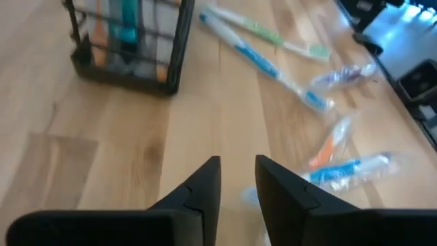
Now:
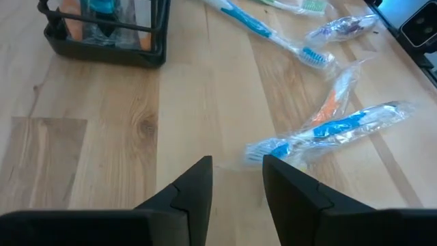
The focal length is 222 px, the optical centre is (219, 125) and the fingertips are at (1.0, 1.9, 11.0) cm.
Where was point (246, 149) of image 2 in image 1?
[245, 191]
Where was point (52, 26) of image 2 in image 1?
[78, 52]
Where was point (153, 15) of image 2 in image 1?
[173, 55]
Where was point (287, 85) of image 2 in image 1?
[288, 125]
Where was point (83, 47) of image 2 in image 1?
[104, 72]
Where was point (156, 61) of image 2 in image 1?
[169, 92]
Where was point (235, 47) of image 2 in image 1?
[244, 83]
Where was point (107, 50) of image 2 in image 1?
[125, 78]
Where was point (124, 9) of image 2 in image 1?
[147, 43]
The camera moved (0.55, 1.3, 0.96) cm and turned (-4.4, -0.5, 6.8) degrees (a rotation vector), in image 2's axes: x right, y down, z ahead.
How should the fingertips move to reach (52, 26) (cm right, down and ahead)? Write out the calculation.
In image 1: (78, 52)
Lens distortion: small
Without the rotation = (78, 52) rotated by (4.4, 0.5, -6.8) degrees = (68, 51)
Shift in y = 51 − 26 = 25 px
Pixels from centre = 51 − 125 = -74 px
Depth = (focal length × move down − pixels from centre × move ahead) / shift = (222 × 1.3 − (-74) × 0.96) / 25 = (288.6 − (-71.04)) / 25 = 359.64 / 25 = 14.4 cm
Right of the camera ≈ -11.0 cm
Down from the camera ≈ -6.5 cm
From the fingertips = (right, down, depth) − fingertips = (-11.0, -6.5, 14.4) − (1.0, 1.9, 11.0) = (-12.0, -8.4, 3.4) cm
Between the fingers? no
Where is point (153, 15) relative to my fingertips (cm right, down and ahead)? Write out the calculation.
In image 1: (173, 55)
Lens distortion: small
Without the rotation = (173, 55) rotated by (4.4, 0.5, -6.8) degrees = (165, 42)
Shift in y = 42 − 15 = 27 px
Pixels from centre = 42 − 125 = -83 px
Depth = (focal length × move down − pixels from centre × move ahead) / shift = (222 × 1.3 − (-83) × 0.96) / 27 = (288.6 − (-79.68)) / 27 = 368.28 / 27 = 13.6 cm
Right of the camera = (x − centre x) × depth / focal length = (153 − 219) × 13.6 / 222 = -4.0 cm
Down from the camera = (y − centre y) × depth / focal length = (15 − 125) × 13.6 / 222 = -6.7 cm
From the fingertips = (right, down, depth) − fingertips = (-4.0, -6.7, 13.6) − (1.0, 1.9, 11.0) = (-5.0, -8.6, 2.6) cm
Between the fingers? no
